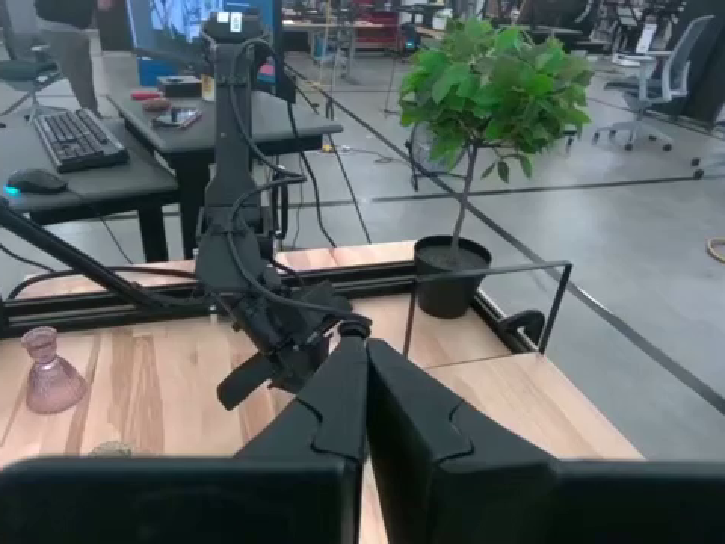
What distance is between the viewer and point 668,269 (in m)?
2.983

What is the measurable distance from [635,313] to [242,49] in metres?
2.538

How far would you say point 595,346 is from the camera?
89.12 inches

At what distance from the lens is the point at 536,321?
0.777 m

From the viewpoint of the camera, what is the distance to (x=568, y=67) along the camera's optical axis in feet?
1.843

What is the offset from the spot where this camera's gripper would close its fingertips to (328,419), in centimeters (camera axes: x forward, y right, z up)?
(-4.3, -0.5, -0.1)

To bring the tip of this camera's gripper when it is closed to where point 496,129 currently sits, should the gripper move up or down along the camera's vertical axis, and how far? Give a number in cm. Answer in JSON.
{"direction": "up", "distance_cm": 18.6}

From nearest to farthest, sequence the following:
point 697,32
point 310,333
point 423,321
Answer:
point 310,333
point 423,321
point 697,32

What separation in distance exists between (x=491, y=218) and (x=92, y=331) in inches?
120.24

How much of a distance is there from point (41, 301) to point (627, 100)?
6400 mm

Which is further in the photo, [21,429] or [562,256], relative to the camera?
[562,256]

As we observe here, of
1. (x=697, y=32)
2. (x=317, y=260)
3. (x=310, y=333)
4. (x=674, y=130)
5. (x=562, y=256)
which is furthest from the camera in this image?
(x=674, y=130)

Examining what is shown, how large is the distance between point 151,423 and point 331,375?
0.566m

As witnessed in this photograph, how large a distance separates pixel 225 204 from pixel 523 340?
1.587 feet

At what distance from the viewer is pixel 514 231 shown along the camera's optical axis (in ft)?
10.714

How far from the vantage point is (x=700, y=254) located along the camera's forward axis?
3.197 meters

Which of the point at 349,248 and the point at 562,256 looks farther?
the point at 562,256

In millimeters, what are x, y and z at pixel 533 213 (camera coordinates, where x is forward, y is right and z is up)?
(3553, 1192, 408)

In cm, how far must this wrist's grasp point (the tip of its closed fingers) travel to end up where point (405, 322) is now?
69.0

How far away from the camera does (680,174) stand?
4.613 meters

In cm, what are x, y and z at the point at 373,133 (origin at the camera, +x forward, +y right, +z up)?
(489.6, 10.1, 137.3)

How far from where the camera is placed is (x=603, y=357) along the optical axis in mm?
2203

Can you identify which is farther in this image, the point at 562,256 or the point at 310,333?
the point at 562,256

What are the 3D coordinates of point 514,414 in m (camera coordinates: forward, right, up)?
(0.575, 0.172, -0.163)

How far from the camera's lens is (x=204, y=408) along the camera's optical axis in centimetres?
59.2

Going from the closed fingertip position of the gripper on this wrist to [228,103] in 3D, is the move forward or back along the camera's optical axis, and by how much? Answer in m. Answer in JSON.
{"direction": "forward", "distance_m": 0.399}

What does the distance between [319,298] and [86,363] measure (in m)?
0.365
